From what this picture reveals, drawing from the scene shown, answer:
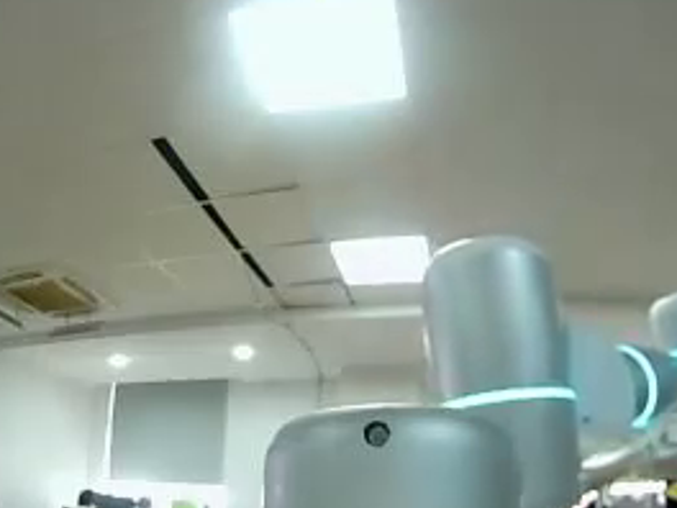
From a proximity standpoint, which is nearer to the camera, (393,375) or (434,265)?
(434,265)

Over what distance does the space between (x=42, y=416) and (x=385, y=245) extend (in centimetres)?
431.7

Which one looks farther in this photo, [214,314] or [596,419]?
[214,314]

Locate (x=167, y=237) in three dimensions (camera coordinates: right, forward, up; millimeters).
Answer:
(-1078, 3355, 143)

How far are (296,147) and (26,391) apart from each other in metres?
4.332

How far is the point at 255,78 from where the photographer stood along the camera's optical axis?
2216 mm

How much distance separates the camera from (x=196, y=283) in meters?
3.950

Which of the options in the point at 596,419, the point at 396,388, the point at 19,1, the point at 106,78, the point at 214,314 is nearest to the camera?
the point at 596,419

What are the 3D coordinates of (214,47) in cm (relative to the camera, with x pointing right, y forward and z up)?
(-50.5, 205.1, 85.0)

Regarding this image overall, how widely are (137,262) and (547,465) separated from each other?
366.7 cm

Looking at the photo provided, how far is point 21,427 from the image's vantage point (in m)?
4.814

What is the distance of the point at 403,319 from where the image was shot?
14.165ft

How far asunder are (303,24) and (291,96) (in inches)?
15.11

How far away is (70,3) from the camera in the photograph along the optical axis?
5.755 feet

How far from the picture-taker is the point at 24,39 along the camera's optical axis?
1.855 metres

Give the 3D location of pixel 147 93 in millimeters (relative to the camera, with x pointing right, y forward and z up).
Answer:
(-839, 2240, 742)

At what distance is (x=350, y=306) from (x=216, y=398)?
219.1 cm

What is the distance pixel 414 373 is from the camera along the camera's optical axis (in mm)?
5338

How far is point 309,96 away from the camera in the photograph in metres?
2.198

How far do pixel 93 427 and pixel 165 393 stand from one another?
1.012 metres

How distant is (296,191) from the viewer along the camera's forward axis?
295.1 centimetres

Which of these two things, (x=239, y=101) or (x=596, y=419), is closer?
(x=596, y=419)

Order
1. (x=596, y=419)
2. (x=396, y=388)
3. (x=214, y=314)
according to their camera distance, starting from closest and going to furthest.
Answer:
(x=596, y=419)
(x=214, y=314)
(x=396, y=388)
